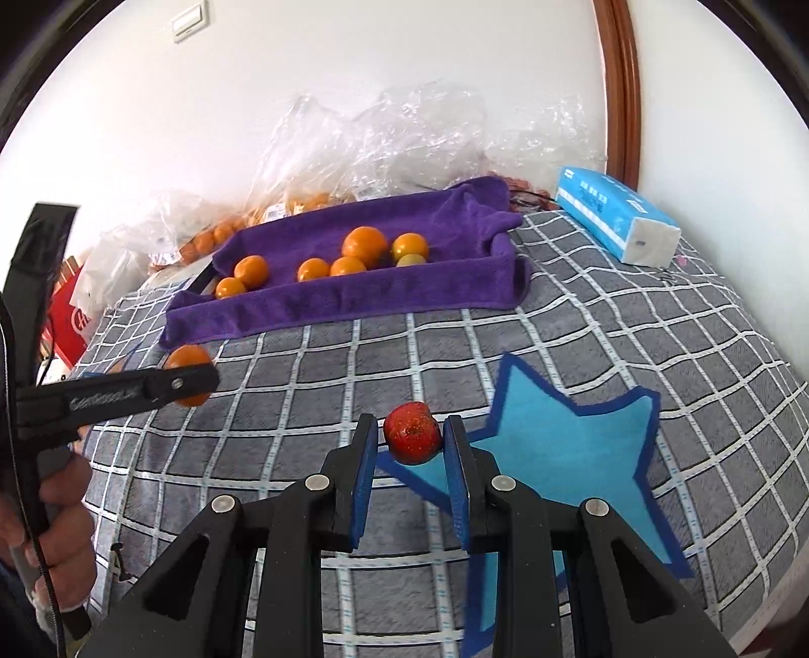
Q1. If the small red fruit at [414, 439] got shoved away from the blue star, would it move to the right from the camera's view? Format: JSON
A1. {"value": "no"}

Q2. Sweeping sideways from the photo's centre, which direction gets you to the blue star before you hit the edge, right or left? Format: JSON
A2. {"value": "right"}

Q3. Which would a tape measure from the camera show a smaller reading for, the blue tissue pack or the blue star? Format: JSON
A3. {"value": "the blue star"}

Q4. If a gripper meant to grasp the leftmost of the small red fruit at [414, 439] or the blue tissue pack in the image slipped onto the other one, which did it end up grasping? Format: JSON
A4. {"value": "the blue tissue pack"}

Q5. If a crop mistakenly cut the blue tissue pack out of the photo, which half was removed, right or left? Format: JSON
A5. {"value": "right"}

